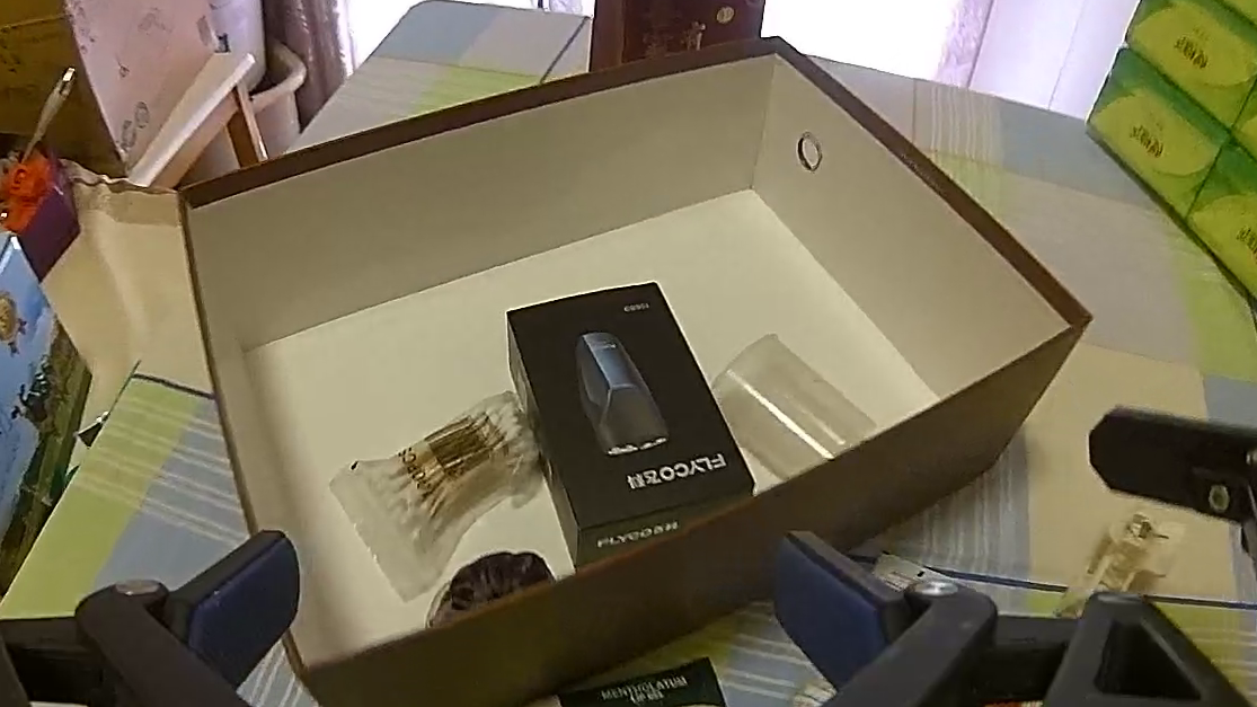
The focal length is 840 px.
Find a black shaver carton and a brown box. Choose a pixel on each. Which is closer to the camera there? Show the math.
Black shaver carton: at (634, 453), depth ≈ 35.0 cm
Brown box: at (974, 396), depth ≈ 28.7 cm
Depths: 28.7 < 35.0
Closer to the camera: brown box
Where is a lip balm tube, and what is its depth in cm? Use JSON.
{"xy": [634, 700], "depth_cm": 31.2}
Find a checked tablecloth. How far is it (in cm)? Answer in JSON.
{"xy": [1142, 338], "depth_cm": 44.1}
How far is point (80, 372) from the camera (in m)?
0.761
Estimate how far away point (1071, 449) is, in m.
0.389
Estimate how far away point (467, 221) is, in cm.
44.9
